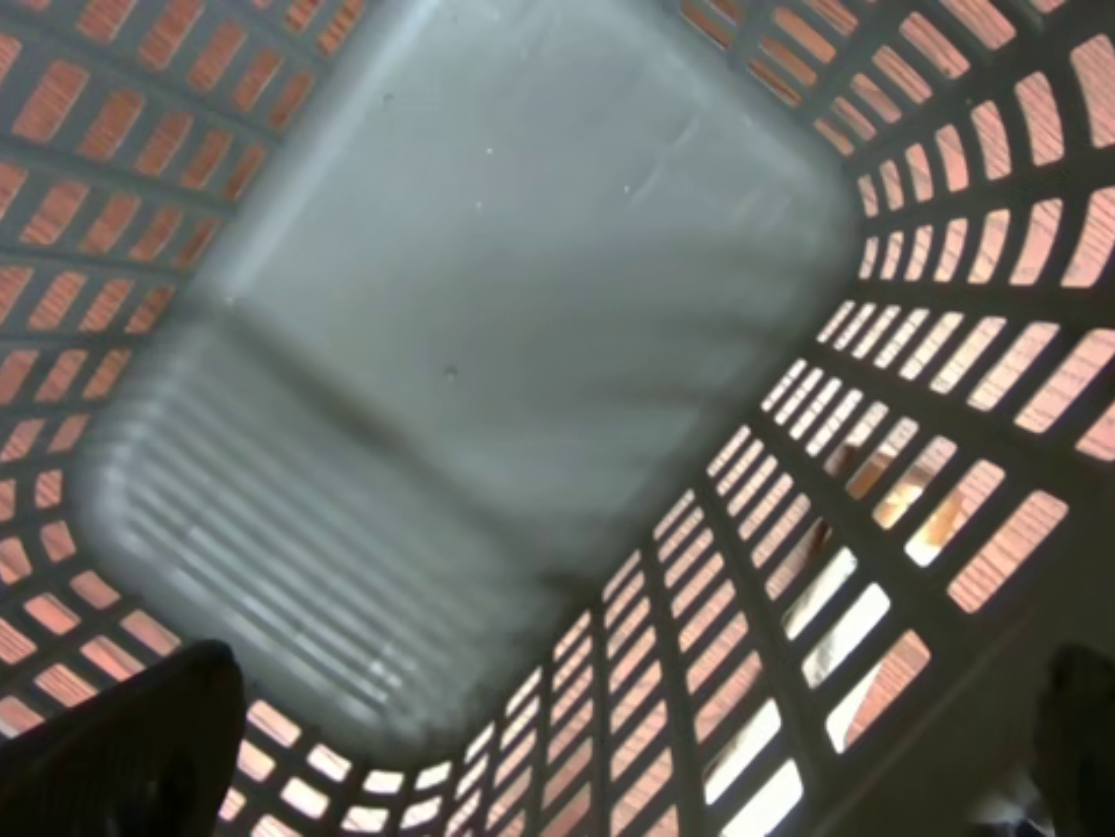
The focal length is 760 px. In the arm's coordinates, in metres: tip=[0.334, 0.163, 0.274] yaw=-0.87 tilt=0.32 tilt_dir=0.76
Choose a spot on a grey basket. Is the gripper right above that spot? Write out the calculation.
Grey basket: pixel (1081, 356)
Spot straight below the gripper: (636, 416)
Gap right in the image ≈ 0.097 m
Gap up in the image ≈ 0.039 m
Image right, in the arm's axes = (cos(yaw), sin(yaw)) = (cos(-0.87), sin(-0.87)) = (0.645, -0.764)
Image up, in the arm's axes = (-sin(yaw), cos(yaw)) = (0.764, 0.645)
Move = gap right × image right + gap up × image up = 0.097 × (0.645, -0.764) + 0.039 × (0.764, 0.645) = (0.092, -0.049) m
New position = tip + move = (0.334, 0.163) + (0.092, -0.049) = (0.426, 0.114) m
Distance to move = √(0.092² + (-0.049)²) = 0.104 m
Lined up (within 0.02 m)? 0.104 ≥ 0.02, so no
